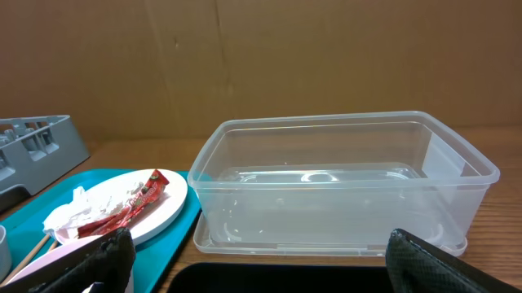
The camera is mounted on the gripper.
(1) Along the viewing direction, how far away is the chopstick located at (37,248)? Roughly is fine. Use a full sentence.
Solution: The distance between the lens and the chopstick located at (37,248) is 35 cm.
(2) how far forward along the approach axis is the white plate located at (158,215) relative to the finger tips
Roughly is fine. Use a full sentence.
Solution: Only counting the approach direction, the white plate located at (158,215) is forward of the fingertip plane by 24 cm.
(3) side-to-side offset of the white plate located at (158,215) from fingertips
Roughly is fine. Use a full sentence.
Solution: Taken left-right from the claw, the white plate located at (158,215) is located 15 cm to the left.
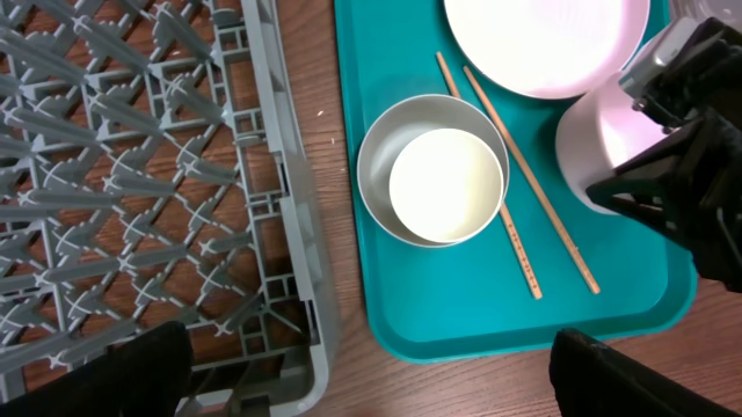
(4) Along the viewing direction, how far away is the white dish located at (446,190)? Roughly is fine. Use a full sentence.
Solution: The distance between the lens and the white dish located at (446,190) is 25 cm.
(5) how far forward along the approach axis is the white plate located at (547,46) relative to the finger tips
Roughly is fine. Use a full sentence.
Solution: Only counting the approach direction, the white plate located at (547,46) is forward of the fingertip plane by 30 cm.
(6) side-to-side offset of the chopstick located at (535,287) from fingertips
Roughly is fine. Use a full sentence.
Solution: Taken left-right from the claw, the chopstick located at (535,287) is located 15 cm to the right.
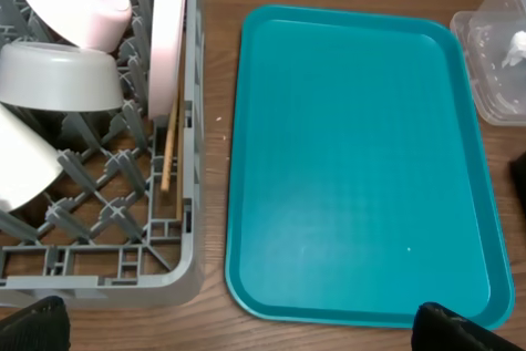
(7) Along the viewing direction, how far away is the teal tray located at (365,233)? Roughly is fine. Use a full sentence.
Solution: The distance between the lens and the teal tray is 40 cm.
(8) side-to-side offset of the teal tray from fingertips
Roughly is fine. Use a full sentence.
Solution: Taken left-right from the claw, the teal tray is located 14 cm to the right.
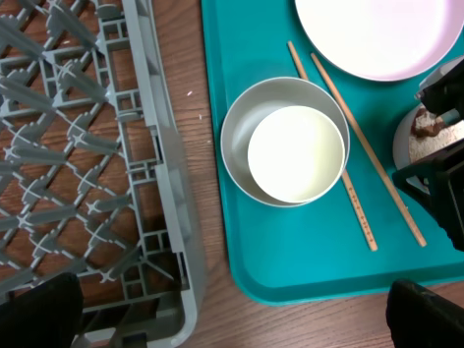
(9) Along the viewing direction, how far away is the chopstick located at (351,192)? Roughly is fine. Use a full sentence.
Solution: The distance between the lens and the chopstick located at (351,192) is 34 cm.
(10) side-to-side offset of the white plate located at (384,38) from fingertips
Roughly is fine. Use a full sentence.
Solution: Taken left-right from the claw, the white plate located at (384,38) is located 16 cm to the right.
